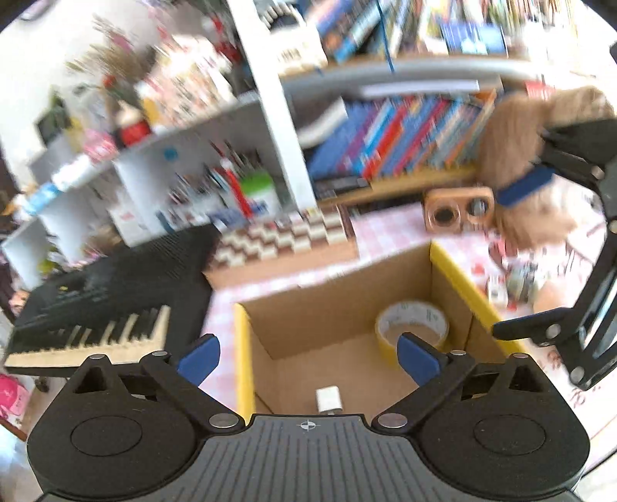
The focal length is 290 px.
Q: Tell me the depth offset from the spot at pixel 386,290 to the spot at pixel 155,77.
1) 9.3 centimeters
2) 6.5 centimeters
A: 2)
Q: The spot at pixel 438,304 or the spot at pixel 187,216: which one is nearer the camera?
1) the spot at pixel 438,304
2) the spot at pixel 187,216
A: 1)
Q: How far is the spot at pixel 278,376 to the spot at pixel 438,304?
1) 22.3 centimeters
2) 14.1 centimeters
3) 35.0 centimeters
4) 55.1 centimeters
A: 1)
Q: Compared with the spot at pixel 340,339, is the spot at pixel 194,326 closer to the camera?
1) No
2) Yes
A: 1)
Q: need distance the spot at pixel 340,339 to the spot at pixel 386,290
1) 4.4 centimeters
2) 9.3 centimeters
3) 13.4 centimeters
4) 6.4 centimeters
A: 2)
Q: How far away does the spot at pixel 278,376 sit from the point where this was shot?
1) 74.1 centimeters
2) 35.4 centimeters
A: 2)
Q: How far are the spot at pixel 155,77 and the spot at pixel 194,326 from each other?
1) 74.5 centimeters
2) 47.3 centimeters
A: 2)
